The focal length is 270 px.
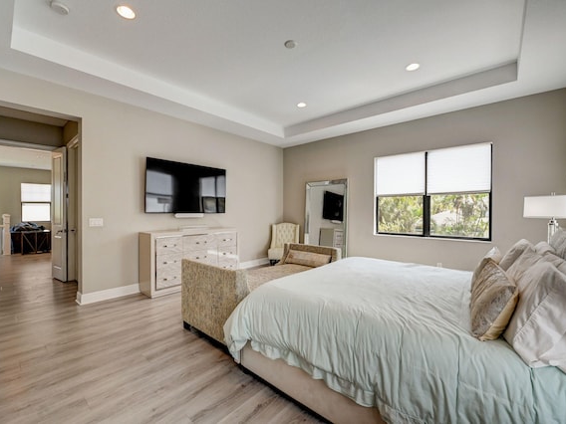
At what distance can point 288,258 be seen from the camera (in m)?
3.84

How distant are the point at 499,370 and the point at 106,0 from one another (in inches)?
145

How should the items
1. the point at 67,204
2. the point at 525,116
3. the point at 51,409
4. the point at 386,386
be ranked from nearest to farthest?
the point at 386,386 → the point at 51,409 → the point at 525,116 → the point at 67,204

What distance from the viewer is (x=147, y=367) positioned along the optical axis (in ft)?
7.20

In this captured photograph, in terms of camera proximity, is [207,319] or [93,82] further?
[93,82]

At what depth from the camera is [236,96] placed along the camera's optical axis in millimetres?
4220

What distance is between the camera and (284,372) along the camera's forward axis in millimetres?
1879

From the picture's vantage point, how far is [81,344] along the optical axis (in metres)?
2.51

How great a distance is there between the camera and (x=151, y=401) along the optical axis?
1.82 meters

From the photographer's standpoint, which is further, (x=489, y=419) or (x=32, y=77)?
(x=32, y=77)

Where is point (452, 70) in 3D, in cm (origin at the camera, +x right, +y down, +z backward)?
(215, -181, -344)

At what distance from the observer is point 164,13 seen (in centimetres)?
241

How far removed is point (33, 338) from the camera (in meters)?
2.58

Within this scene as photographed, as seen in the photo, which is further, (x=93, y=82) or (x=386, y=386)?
(x=93, y=82)

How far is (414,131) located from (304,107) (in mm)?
1951

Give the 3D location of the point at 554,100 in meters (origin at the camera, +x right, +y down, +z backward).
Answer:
(3.51, -1.45, -3.54)

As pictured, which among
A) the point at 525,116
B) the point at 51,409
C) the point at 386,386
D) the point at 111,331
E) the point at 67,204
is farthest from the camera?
the point at 67,204

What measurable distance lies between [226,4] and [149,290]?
3646mm

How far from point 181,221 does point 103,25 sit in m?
2.96

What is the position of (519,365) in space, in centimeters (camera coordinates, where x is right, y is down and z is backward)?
(100, 65, -115)

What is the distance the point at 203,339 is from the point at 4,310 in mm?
2749

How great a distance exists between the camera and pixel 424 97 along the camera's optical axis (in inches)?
155

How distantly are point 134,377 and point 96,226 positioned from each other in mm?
2440
